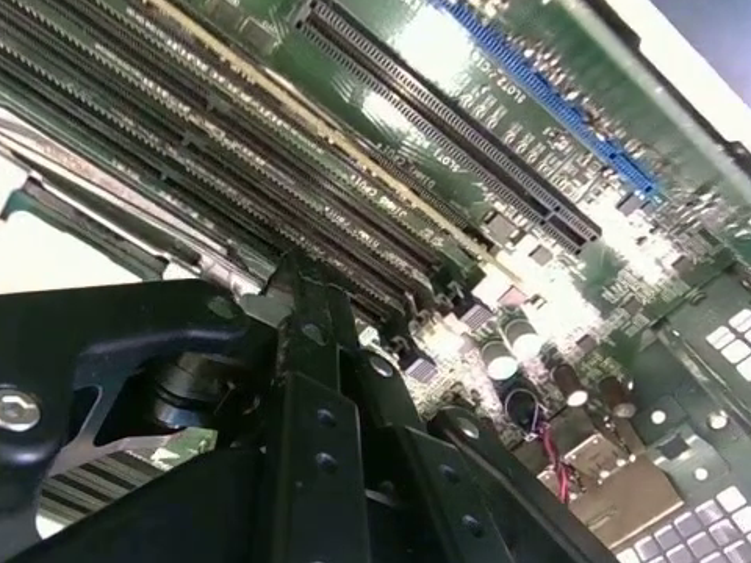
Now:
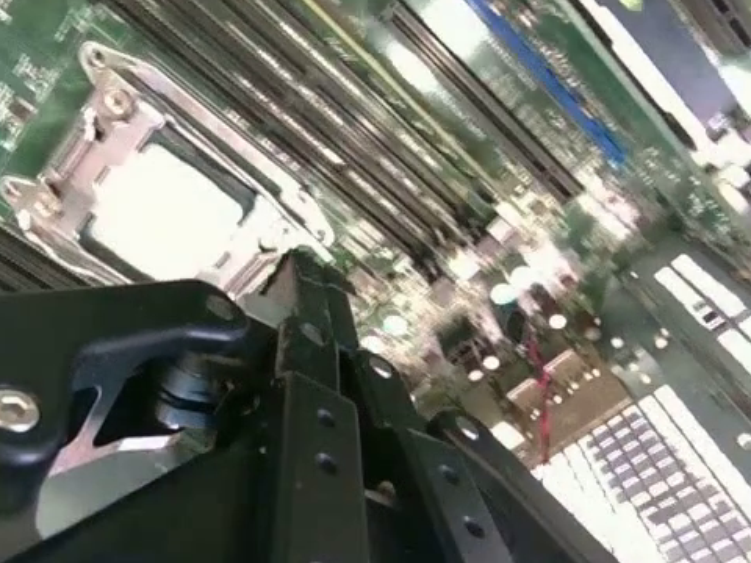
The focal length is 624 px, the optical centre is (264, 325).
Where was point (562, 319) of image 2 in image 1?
[583, 395]
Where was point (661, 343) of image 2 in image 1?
[717, 423]
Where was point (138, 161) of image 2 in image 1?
[4, 232]
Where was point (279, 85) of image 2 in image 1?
[172, 121]
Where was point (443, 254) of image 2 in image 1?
[417, 327]
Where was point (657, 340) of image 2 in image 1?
[713, 418]
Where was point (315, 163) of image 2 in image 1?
[236, 219]
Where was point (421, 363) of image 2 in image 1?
hidden
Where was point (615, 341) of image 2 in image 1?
[655, 416]
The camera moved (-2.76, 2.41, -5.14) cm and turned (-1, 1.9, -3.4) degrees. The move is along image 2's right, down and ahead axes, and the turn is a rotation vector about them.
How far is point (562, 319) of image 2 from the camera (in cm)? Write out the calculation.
Match in image 1: (583, 395)
Lens distortion: small
With the camera's turn undone = (583, 395) rotated by (1, -1.9, 3.4) degrees = (552, 401)
Shift in y = 401 - 319 = 82 px
Pixels from centre = 401 - 325 = 76 px
Depth = (focal length × move down - pixels from centre × move ahead) / shift = (624 × 2.41 - 76 × (-5.14)) / 82 = (1503.84 - (-390.64)) / 82 = 1894.48 / 82 = 23.1 cm
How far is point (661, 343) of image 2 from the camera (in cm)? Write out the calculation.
Match in image 1: (717, 423)
Lens distortion: small
With the camera's turn undone = (717, 423) rotated by (1, -1.9, 3.4) degrees = (679, 435)
Shift in y = 435 - 343 = 92 px
Pixels from centre = 435 - 325 = 110 px
Depth = (focal length × move down - pixels from centre × move ahead) / shift = (624 × 2.41 - 110 × (-5.14)) / 92 = (1503.84 - (-565.4)) / 92 = 2069.24 / 92 = 22.5 cm
